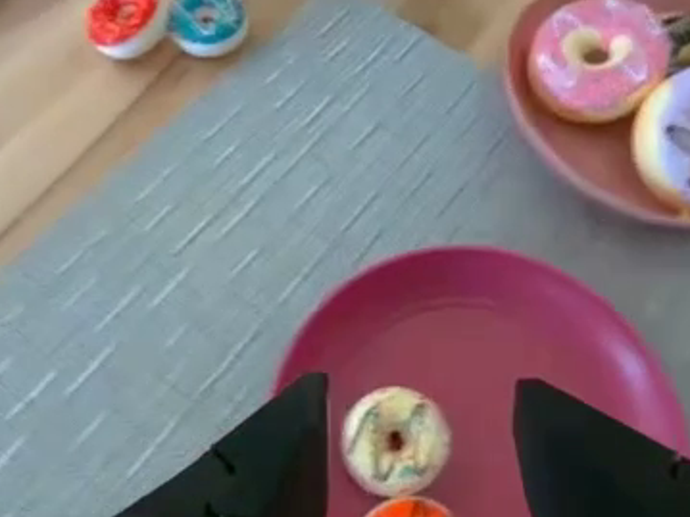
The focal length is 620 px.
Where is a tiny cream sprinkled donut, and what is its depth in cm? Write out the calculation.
Position in the image: (396, 431)
Edge pixels: (395, 387), (395, 494)
Size in pixels = 494 - 387 = 107 px
Physical size ≈ 4.8 cm
Distance = focal length · physical size / size in pixels = 620 · 4.8 / 107 = 27.8 cm
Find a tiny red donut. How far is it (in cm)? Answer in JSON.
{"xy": [123, 10], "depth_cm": 36.6}
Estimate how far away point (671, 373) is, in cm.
33.6
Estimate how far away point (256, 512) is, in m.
0.06
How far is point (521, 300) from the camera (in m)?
0.33
